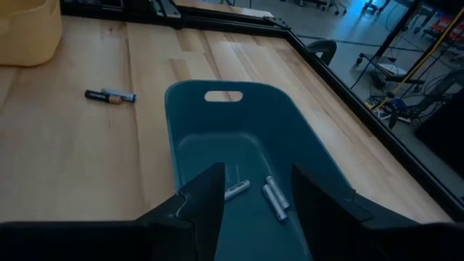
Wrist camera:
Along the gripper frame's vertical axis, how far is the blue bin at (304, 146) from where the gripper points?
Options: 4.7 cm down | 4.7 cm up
4.7 cm down
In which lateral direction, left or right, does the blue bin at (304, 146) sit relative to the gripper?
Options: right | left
right
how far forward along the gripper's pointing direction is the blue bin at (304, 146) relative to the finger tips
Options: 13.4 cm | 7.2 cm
13.4 cm
